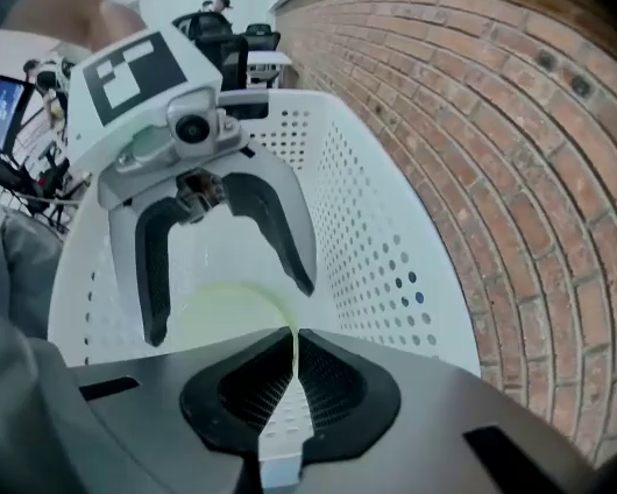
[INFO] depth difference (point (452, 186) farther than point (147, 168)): 0.251 m
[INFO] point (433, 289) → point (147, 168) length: 0.212 m
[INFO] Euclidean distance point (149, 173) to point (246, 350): 0.129 m
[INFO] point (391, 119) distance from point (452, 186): 0.307 m
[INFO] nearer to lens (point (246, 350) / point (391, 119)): point (246, 350)
